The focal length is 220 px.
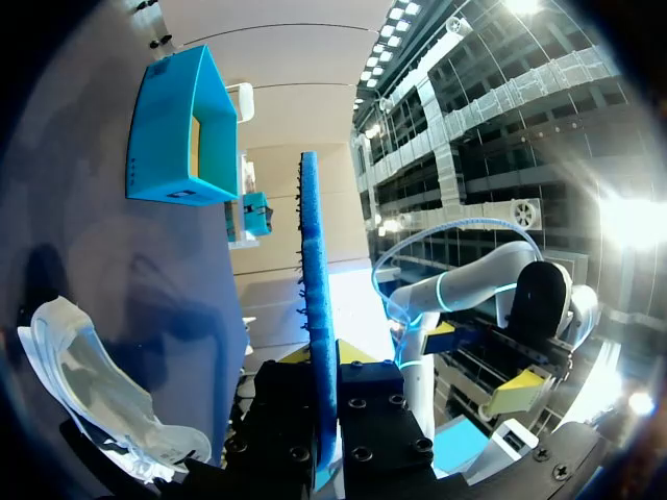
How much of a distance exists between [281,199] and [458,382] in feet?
17.922

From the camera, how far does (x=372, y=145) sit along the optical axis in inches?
246.98

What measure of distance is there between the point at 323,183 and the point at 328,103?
958mm

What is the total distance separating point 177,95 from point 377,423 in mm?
465

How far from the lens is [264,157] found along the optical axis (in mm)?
2375

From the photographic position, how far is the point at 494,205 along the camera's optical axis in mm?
2983

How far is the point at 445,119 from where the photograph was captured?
131.34 inches

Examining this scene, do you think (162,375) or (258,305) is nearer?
(162,375)

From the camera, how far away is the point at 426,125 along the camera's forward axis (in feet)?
13.693

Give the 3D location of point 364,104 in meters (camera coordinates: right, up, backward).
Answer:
(1.000, 4.597, -5.547)

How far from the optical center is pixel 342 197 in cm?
247.0

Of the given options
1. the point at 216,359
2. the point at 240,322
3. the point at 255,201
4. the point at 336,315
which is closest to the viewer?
the point at 216,359

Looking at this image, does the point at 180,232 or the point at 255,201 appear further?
the point at 255,201

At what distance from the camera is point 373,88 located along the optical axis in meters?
4.954

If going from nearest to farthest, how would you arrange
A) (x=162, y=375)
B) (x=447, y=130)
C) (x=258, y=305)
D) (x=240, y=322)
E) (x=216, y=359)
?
1. (x=162, y=375)
2. (x=216, y=359)
3. (x=240, y=322)
4. (x=258, y=305)
5. (x=447, y=130)

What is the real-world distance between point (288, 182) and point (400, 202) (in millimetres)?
4239

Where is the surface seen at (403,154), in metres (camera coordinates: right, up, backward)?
(1.824, 2.536, -4.942)

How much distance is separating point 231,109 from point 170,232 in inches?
16.53

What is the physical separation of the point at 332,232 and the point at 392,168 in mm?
4127

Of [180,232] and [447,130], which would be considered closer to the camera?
[180,232]

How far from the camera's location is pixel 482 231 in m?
3.684

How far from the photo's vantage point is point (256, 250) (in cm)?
226.4

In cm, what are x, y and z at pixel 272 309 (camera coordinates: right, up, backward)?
(-60.7, -56.3, -217.2)
